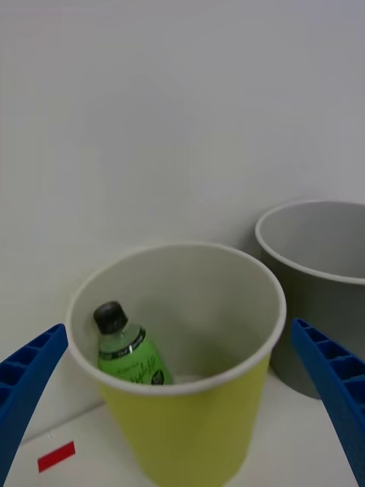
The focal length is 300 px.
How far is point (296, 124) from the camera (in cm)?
40.8
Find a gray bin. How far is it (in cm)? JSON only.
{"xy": [319, 261], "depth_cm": 48.0}
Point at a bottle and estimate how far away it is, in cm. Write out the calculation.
Position in the image: (123, 348)
Edges: (98, 364), (146, 339)
Size in pixels = √((146 − 98)² + (364 − 339)²) = 54 px
Actual size ≈ 5.4 cm
Depth = focal length × actual size ÷ size in pixels = 300 × 5.4 ÷ 54 = 30.0 cm
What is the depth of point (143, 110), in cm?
31.2
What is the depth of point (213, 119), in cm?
35.1
